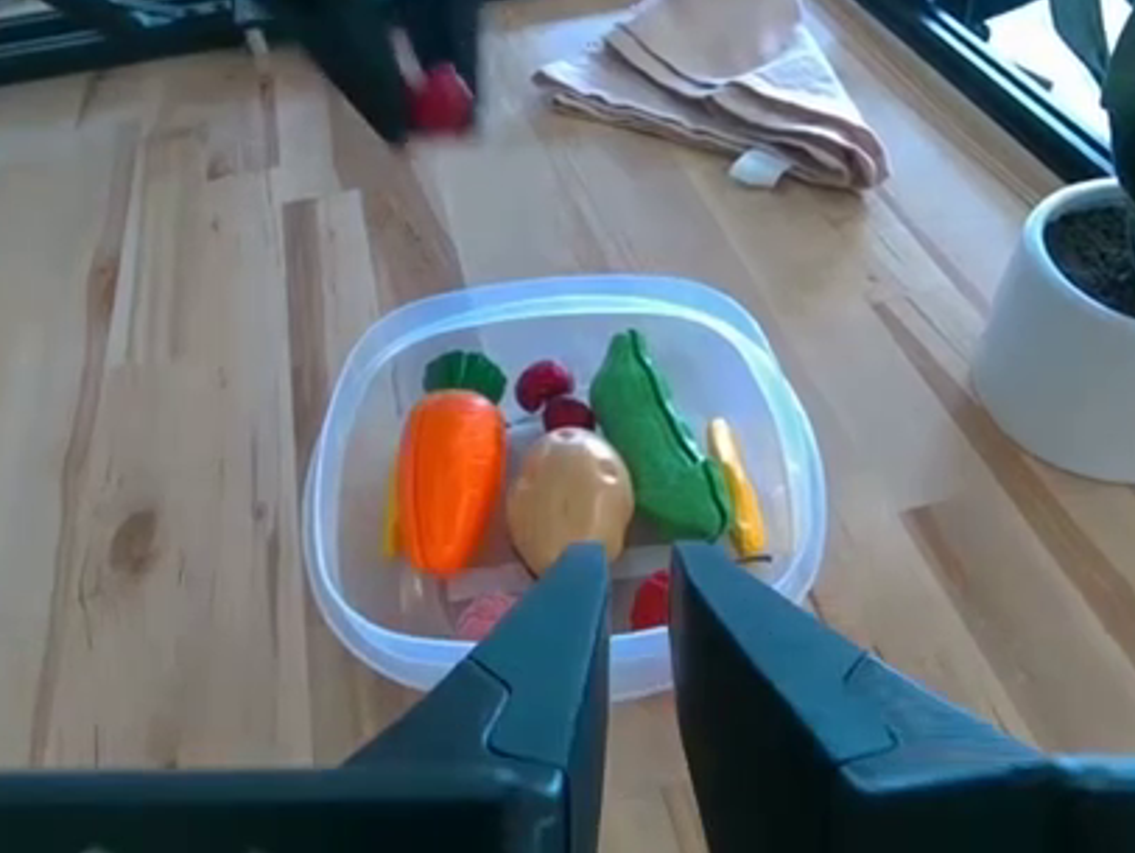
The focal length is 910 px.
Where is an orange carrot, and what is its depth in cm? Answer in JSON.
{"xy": [448, 468], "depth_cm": 34.7}
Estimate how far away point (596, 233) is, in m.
0.50
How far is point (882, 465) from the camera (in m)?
0.37
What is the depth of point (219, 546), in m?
0.37
